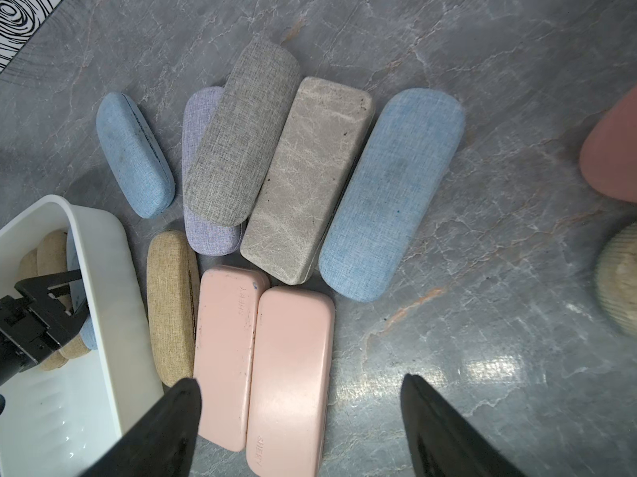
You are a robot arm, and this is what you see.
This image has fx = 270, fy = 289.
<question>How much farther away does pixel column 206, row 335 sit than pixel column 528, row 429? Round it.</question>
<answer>Close to 6 centimeters.</answer>
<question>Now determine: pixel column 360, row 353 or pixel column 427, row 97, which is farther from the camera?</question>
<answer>Pixel column 360, row 353 is the more distant one.</answer>
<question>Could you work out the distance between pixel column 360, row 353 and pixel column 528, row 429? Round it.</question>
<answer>It comes to 13 centimeters.</answer>
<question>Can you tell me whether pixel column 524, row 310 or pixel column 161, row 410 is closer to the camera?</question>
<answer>Pixel column 161, row 410, it seems.</answer>
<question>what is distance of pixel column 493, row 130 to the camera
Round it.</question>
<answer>Maybe 21 centimeters.</answer>
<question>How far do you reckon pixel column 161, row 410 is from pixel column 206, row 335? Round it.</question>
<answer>Around 21 centimeters, point to point.</answer>
